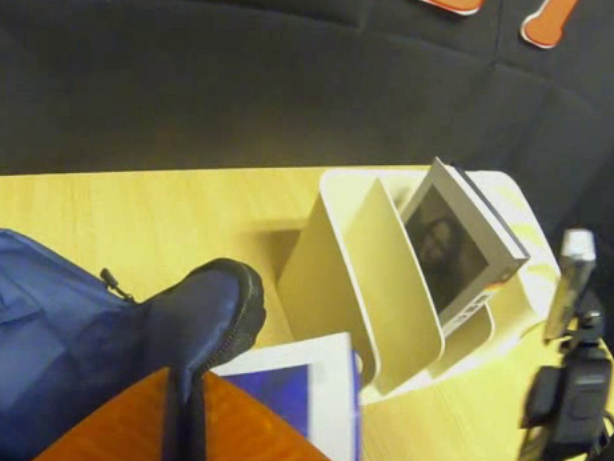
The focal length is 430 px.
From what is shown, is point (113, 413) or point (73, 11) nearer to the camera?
point (113, 413)

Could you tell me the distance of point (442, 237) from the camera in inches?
17.63

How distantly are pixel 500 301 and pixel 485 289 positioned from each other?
15.2 cm

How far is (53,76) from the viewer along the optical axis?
41.5 cm

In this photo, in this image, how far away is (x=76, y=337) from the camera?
0.317 m

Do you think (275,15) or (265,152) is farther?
(265,152)

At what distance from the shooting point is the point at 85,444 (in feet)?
0.274

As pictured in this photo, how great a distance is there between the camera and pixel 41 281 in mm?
330

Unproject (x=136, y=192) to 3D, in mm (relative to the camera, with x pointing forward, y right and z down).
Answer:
(590, -250, -63)

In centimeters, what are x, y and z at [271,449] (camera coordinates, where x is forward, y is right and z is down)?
(9.5, -0.5, 6.3)

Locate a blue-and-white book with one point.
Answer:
(303, 391)

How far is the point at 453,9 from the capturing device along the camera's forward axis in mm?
528

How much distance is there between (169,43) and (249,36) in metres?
0.099

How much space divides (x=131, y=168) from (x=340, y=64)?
1.192 ft

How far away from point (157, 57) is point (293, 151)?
306mm

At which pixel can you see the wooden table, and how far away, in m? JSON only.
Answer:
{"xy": [123, 217], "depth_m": 0.552}

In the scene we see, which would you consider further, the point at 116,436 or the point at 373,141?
the point at 373,141

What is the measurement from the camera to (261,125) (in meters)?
0.622

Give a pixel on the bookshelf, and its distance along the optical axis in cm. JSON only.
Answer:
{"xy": [376, 284], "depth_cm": 49.3}

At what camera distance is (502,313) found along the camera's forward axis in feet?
1.658
